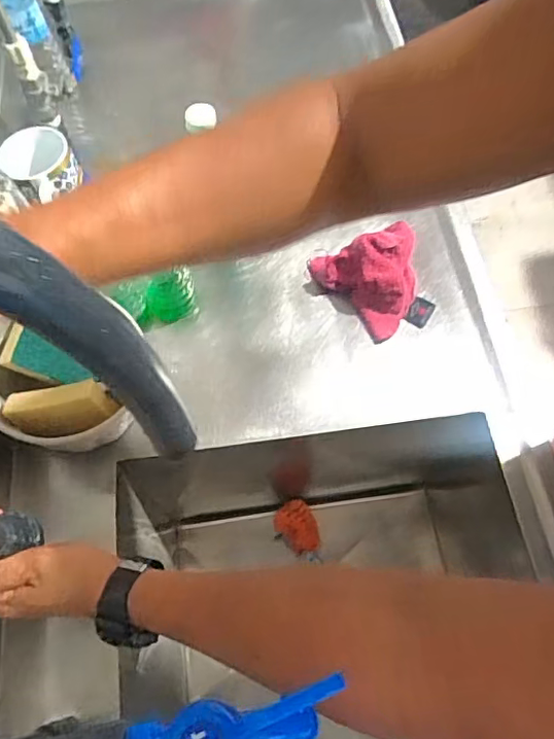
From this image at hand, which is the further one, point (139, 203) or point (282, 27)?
point (282, 27)

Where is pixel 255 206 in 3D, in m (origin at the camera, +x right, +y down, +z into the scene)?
(-0.013, -0.103, 0.366)

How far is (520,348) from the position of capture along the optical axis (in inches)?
64.26

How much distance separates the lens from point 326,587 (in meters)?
0.389

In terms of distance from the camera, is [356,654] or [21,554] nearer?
[356,654]

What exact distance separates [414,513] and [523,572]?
0.182m

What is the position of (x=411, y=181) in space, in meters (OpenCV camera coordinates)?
(0.084, -0.117, 0.363)

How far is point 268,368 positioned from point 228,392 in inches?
2.20

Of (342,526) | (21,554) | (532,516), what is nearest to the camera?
(21,554)

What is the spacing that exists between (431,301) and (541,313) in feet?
3.425

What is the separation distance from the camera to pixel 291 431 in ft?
2.161

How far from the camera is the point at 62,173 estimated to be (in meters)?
0.729

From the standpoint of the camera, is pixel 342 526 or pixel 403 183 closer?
pixel 403 183

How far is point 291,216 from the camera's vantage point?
14.81 inches

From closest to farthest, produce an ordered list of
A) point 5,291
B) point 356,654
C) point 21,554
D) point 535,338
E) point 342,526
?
point 5,291 < point 356,654 < point 21,554 < point 342,526 < point 535,338

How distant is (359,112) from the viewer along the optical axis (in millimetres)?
348

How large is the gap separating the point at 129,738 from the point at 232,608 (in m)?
0.182

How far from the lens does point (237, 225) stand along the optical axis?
0.364 metres

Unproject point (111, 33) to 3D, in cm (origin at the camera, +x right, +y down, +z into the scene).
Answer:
(-27.7, -56.3, 97.5)

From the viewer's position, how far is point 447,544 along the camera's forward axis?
0.935 metres

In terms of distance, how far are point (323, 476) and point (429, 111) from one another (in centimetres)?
71.2

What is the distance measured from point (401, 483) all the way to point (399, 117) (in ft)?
2.362

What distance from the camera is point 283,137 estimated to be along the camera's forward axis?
36.4 centimetres
